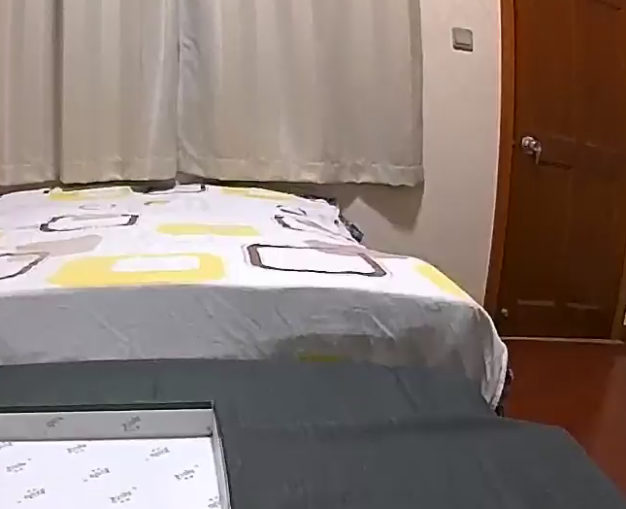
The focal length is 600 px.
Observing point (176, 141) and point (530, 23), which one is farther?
point (530, 23)

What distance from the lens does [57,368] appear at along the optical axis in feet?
2.28

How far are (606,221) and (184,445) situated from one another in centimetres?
251.1

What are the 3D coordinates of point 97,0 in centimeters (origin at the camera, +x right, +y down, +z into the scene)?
(-70.3, -94.8, 190.9)

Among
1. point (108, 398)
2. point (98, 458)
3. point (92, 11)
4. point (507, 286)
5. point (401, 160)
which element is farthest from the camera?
point (507, 286)

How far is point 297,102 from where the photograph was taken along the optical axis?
6.872ft

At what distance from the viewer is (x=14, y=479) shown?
16.58 inches

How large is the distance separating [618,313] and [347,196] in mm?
1470

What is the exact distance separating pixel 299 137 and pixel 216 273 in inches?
53.47

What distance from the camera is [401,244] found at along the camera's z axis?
2.37 meters

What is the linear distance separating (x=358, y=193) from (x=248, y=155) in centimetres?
44.5

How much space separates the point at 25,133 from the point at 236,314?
160.3 cm

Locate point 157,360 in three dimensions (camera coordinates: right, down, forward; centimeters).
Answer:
(-19.9, 13.5, 73.8)

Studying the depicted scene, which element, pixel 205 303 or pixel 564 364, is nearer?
pixel 205 303

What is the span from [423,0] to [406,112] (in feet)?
1.58

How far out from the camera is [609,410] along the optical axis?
189.0cm

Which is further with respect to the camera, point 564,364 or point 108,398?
point 564,364

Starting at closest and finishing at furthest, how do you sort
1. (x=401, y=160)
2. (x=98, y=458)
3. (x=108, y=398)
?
(x=98, y=458)
(x=108, y=398)
(x=401, y=160)

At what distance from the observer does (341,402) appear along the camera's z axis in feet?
2.11

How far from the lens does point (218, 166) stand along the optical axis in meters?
2.10

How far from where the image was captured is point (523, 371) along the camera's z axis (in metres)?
2.17

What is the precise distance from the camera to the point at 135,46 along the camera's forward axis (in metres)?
1.98

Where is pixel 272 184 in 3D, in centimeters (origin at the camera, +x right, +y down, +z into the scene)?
(-14.2, -25.7, 216.7)
